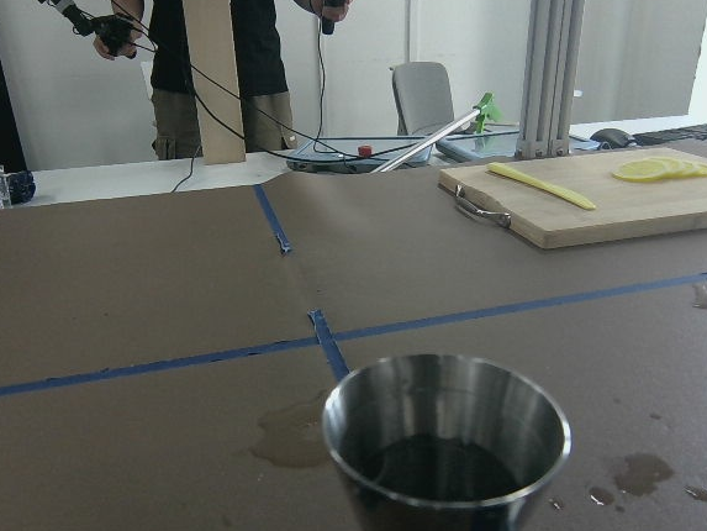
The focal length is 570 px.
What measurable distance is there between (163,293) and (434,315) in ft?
0.685

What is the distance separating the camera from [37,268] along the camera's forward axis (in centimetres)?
49.5

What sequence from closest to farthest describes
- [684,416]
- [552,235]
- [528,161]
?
[684,416]
[552,235]
[528,161]

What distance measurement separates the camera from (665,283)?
433 mm

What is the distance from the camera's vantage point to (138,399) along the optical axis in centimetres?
31.8

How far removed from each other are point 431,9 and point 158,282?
8.089 feet

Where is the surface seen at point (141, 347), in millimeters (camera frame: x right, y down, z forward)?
(-137, 53, 370)

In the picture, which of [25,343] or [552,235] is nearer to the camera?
[25,343]

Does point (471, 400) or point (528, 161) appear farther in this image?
point (528, 161)

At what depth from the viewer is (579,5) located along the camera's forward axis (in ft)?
2.346

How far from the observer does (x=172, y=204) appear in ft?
2.174

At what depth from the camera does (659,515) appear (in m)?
0.235

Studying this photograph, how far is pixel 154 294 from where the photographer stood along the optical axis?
0.441m

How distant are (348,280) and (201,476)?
0.722ft

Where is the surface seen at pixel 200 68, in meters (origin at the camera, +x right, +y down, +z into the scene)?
(-0.322, -0.415, 1.210)

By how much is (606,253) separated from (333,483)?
1.114ft

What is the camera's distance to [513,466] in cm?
12.9

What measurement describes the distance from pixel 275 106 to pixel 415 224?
3.942 feet

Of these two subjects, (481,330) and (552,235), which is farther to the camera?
(552,235)

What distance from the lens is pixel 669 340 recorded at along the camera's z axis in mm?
359

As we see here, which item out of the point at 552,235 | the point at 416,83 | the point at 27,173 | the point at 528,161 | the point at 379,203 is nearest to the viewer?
the point at 552,235

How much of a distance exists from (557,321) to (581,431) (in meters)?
0.113

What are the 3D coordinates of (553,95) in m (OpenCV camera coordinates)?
(0.261, -0.222, 0.756)
